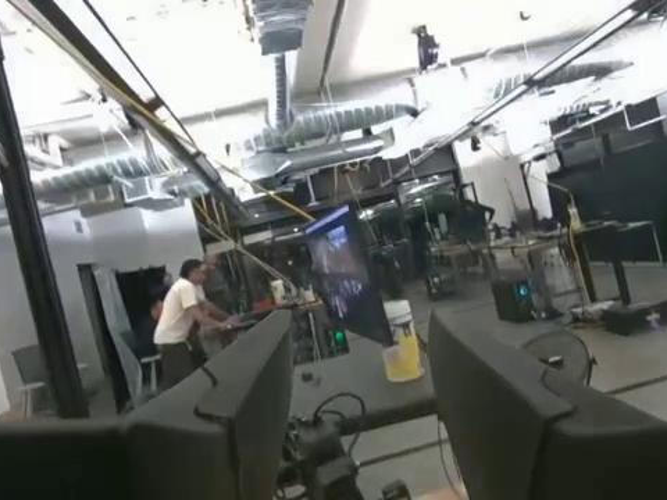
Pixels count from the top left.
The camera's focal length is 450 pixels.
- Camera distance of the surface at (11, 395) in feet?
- 13.2 ft.
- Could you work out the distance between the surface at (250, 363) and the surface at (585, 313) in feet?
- 15.1 ft.
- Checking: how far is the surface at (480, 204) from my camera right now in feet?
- 16.1 ft.
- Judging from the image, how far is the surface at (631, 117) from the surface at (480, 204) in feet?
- 5.5 ft.
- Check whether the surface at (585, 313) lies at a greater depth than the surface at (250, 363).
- Yes.
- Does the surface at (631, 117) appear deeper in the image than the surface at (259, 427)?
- Yes.
